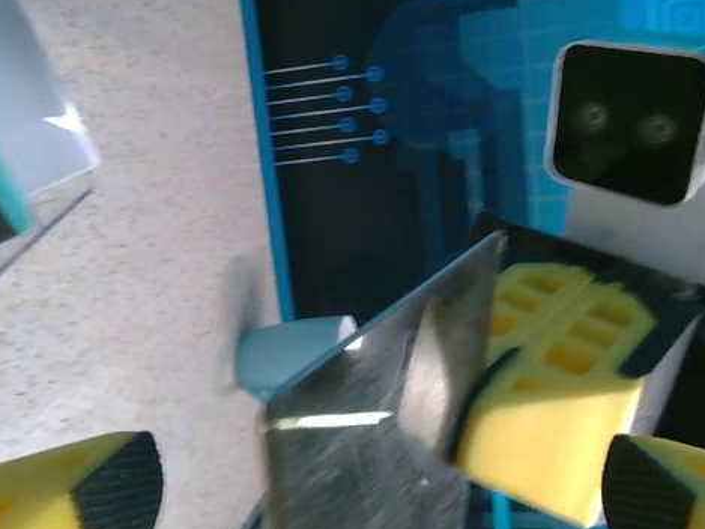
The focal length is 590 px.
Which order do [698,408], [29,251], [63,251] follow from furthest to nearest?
[63,251] > [29,251] > [698,408]

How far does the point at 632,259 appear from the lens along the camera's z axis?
7.02 inches

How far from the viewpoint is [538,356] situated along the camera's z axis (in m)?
0.125

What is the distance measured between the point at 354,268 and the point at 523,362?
0.617 m

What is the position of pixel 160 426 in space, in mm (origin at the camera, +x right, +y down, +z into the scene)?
(-139, 117, 429)

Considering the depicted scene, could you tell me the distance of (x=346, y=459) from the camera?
8.3cm

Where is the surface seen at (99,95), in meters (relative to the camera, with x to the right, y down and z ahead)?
(-0.166, -0.111, 0.385)

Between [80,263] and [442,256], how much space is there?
450 mm

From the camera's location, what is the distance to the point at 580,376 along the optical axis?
0.120m

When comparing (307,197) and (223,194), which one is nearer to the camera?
(223,194)

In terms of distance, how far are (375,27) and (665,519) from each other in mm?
681

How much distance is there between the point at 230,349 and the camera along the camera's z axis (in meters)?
0.555

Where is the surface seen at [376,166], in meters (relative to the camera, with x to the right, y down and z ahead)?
(0.029, -0.120, 0.709)

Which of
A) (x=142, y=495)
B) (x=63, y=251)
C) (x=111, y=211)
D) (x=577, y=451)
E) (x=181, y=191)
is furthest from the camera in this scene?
(x=181, y=191)

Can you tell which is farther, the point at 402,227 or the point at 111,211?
the point at 402,227

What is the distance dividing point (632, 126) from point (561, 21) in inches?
21.79

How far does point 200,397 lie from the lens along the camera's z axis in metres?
0.492

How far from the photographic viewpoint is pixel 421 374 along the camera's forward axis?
9.5cm

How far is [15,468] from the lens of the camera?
0.078 m

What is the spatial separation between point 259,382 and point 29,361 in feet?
0.856

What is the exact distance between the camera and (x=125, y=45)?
417mm

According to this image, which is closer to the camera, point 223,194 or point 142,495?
point 142,495

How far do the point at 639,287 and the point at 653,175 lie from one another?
0.032 meters
